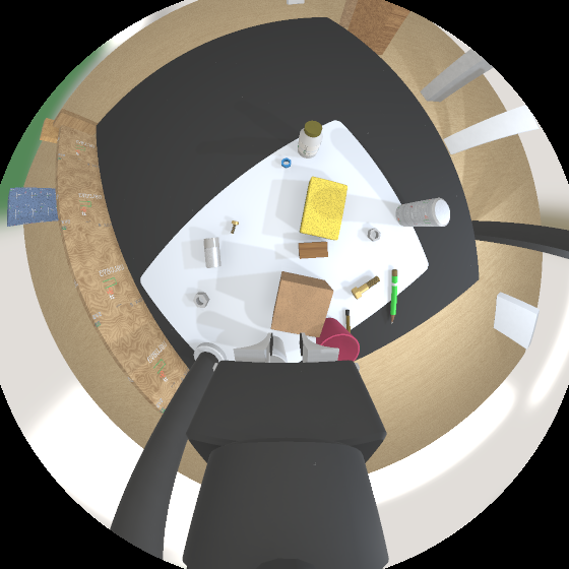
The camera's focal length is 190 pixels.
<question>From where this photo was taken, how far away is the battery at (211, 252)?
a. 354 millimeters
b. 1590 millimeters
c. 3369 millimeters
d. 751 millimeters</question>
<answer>a</answer>
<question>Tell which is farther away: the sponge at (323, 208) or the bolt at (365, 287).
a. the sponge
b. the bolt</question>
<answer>b</answer>
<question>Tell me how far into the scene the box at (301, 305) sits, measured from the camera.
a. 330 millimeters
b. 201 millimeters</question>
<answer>a</answer>
